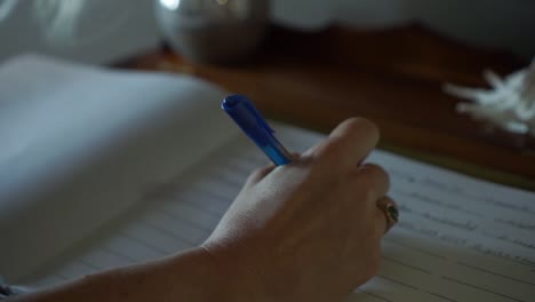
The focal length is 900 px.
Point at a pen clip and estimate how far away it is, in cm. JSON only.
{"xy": [258, 117], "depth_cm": 50.4}
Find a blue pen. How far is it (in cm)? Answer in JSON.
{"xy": [255, 127], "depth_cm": 50.1}
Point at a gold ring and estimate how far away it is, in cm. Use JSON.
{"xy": [389, 212], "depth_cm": 52.3}
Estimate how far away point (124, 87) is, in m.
0.69
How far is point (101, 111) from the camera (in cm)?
65.1
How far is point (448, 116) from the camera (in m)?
0.67
